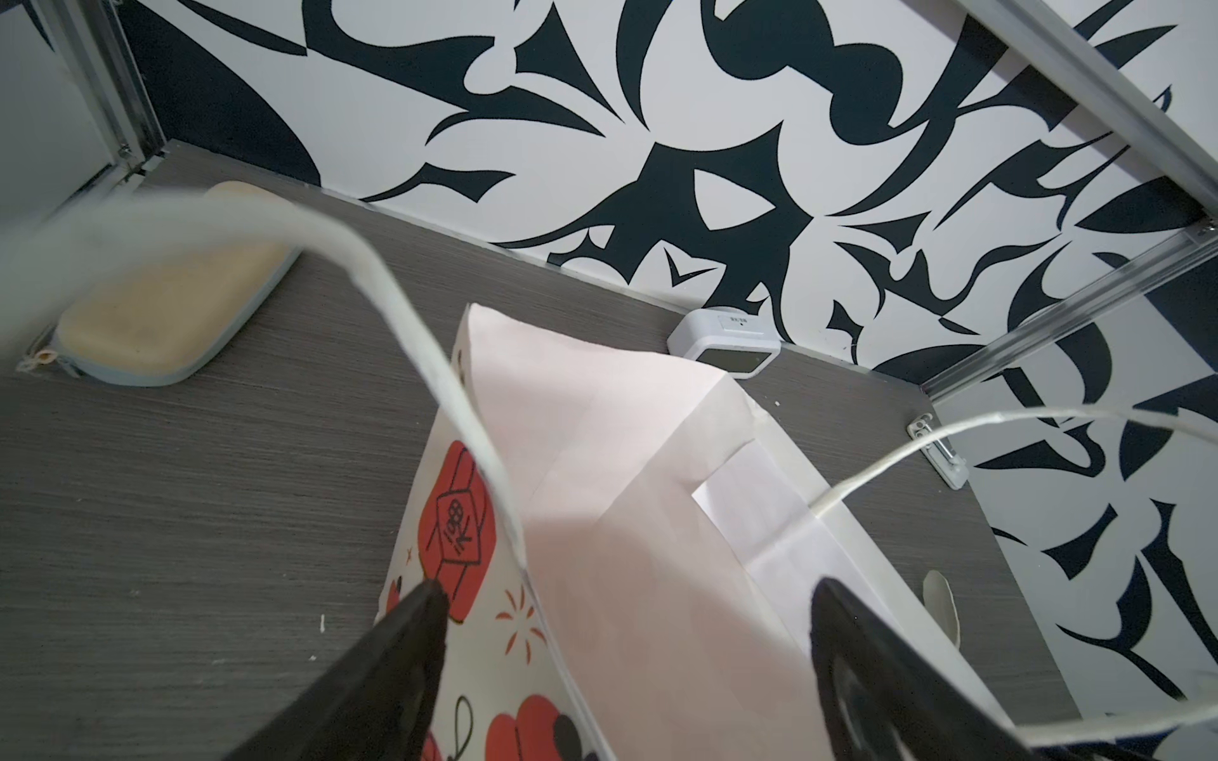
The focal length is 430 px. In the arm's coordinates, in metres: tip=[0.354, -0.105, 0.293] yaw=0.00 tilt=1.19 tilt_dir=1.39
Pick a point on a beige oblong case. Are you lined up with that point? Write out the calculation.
Beige oblong case: at (146, 328)
Spot straight below the gripper: (450, 694)
Offset right in the picture: about -0.248 m
Offset up in the picture: about 0.181 m
Picture right, in the arm's axes = (cos(yaw), sin(yaw)) = (cos(0.00), sin(0.00)) = (1.000, 0.000)
Picture up, in the arm's axes = (-sin(yaw), cos(yaw)) = (0.000, 1.000)
Move = offset right * picture right + offset up * picture up = -0.248 * (1.000, 0.000) + 0.181 * (0.000, 1.000) = (-0.248, 0.181) m
Target = tip + move = (0.354, -0.105) + (-0.248, 0.181) = (0.106, 0.076) m
Length of the move = sqrt((-0.248)^2 + 0.181^2) = 0.307 m
Lined up (within 0.02 m)? 0.307 >= 0.02, so no
